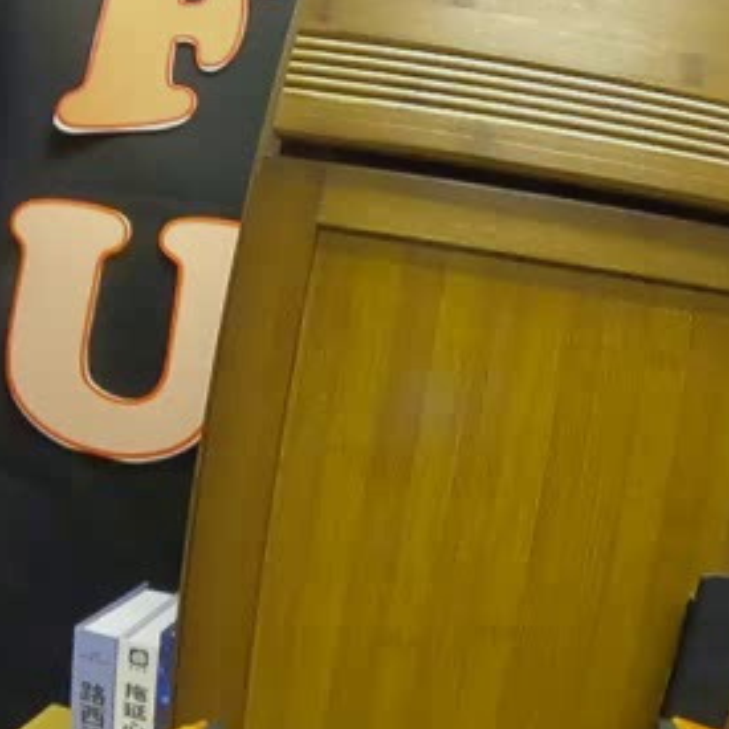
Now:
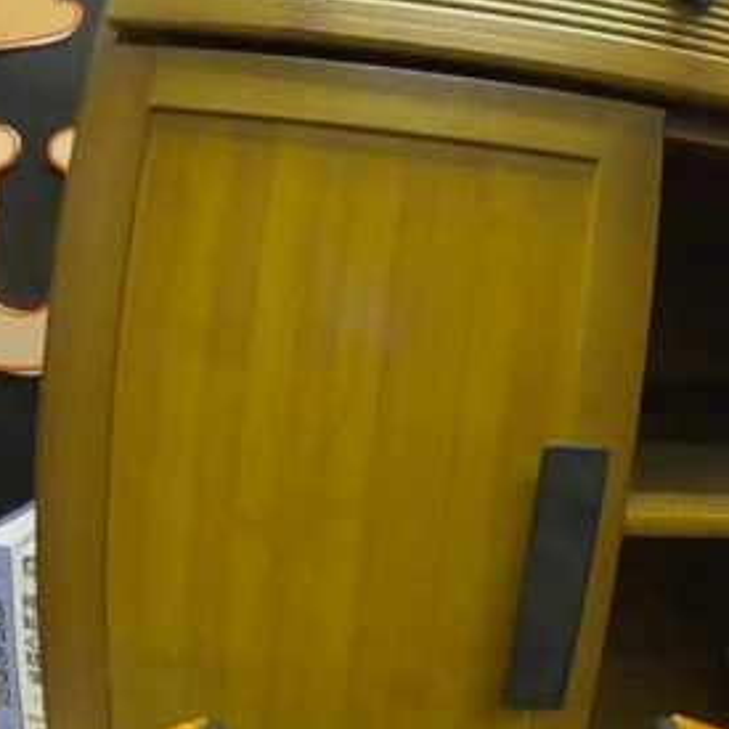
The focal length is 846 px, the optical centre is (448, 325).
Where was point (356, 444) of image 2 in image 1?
[511, 569]
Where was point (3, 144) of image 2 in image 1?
[114, 229]
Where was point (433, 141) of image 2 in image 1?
[600, 273]
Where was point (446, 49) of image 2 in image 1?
[613, 180]
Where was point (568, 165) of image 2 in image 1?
[728, 301]
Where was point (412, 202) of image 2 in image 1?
[578, 333]
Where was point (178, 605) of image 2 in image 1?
[318, 719]
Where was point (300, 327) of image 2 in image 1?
[464, 454]
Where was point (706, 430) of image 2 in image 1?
out of view
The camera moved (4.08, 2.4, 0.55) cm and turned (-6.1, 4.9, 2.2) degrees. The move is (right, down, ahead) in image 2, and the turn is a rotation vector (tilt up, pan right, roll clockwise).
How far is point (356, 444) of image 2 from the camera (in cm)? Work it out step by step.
In image 1: (511, 569)
Lens distortion: too large to triangulate
Depth by eye ≈ 36.4 cm
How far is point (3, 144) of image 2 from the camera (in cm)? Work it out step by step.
In image 1: (114, 229)
Lens distortion: too large to triangulate
Depth by eye ≈ 81.1 cm
